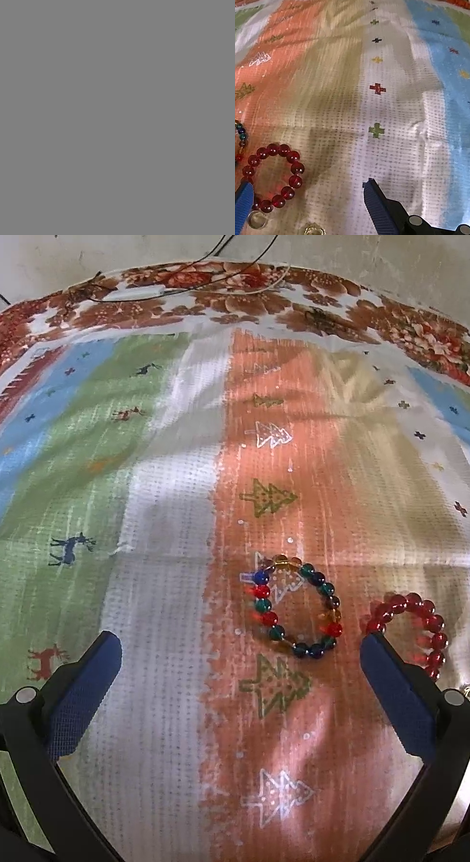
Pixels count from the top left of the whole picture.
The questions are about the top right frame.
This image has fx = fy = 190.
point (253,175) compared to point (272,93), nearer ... Point (253,175).
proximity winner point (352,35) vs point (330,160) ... Point (330,160).
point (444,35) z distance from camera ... 31.5 centimeters.
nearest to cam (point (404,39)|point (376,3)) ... Point (404,39).
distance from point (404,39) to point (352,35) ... 8.9 centimeters.
